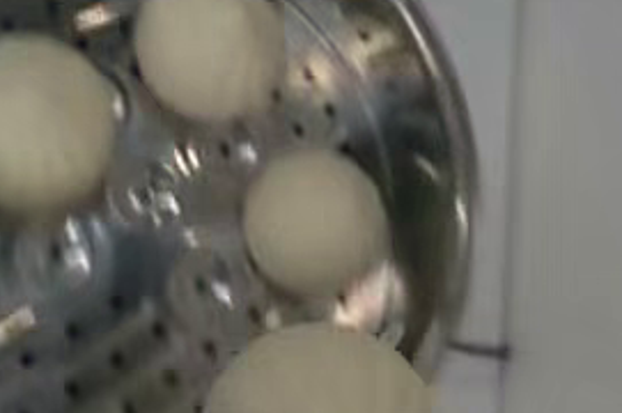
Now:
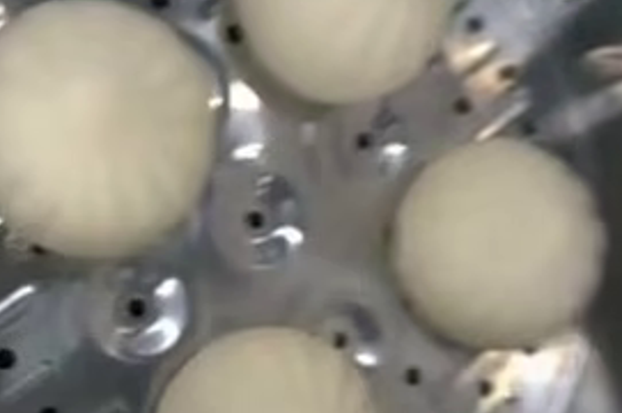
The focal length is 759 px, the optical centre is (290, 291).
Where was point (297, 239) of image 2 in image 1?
[175, 211]
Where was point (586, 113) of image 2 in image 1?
[382, 138]
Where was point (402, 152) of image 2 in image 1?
[255, 158]
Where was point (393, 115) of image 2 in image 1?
[248, 133]
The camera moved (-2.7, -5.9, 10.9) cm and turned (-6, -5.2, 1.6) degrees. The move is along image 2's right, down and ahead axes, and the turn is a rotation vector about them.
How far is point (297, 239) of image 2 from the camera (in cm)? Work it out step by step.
In image 1: (175, 211)
Lens distortion: small
With the camera's turn undone = (175, 211) rotated by (6, 5.2, -1.6) degrees = (240, 133)
Disparity in y = 133 - 239 = -106 px
Pixels from centre = 133 - 291 = -158 px
Depth = (focal length * move down - pixels from centre * move ahead) / disparity = (759 * (-5.9) - (-158) * 10.9) / (-106) = (-4478.1 - (-1722.2)) / (-106) = -2755.9 / (-106) = 26.0 cm
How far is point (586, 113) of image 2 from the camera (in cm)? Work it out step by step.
In image 1: (382, 138)
Lens distortion: small
With the camera's turn undone = (382, 138) rotated by (6, 5.2, -1.6) degrees = (451, 46)
Disparity in x = 451 - 586 = -135 px
Pixels from centre = 451 - 290 = 161 px
Depth = (focal length * move right - pixels from centre * move ahead) / disparity = (759 * (-2.7) - 161 * 10.9) / (-135) = (-2049.3 - 1754.9) / (-135) = -3804.2 / (-135) = 28.2 cm
